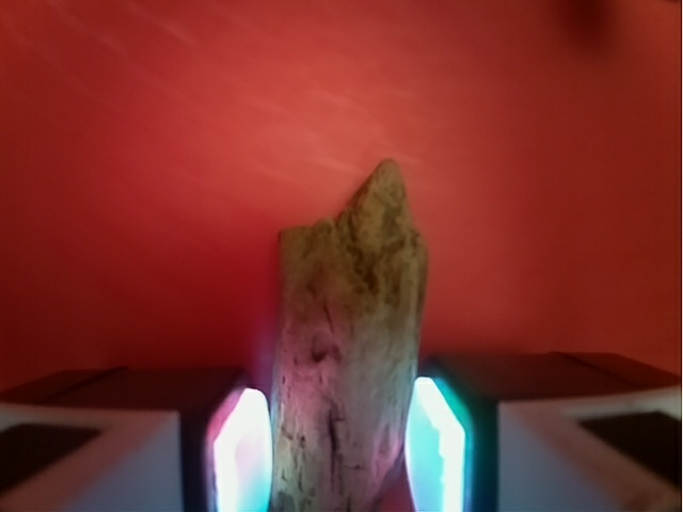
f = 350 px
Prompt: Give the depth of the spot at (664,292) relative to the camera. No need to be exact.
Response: ~8 centimeters

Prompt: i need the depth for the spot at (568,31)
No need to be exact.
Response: ~7 centimeters

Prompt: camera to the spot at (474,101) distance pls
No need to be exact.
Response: ~7 centimeters

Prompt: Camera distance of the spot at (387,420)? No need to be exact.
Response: ~7 centimeters

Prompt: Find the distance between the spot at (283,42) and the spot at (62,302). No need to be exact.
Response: ~6 centimeters

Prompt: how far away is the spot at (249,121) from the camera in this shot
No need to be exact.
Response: ~6 centimeters

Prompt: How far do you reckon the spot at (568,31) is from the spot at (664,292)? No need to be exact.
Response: ~7 centimeters

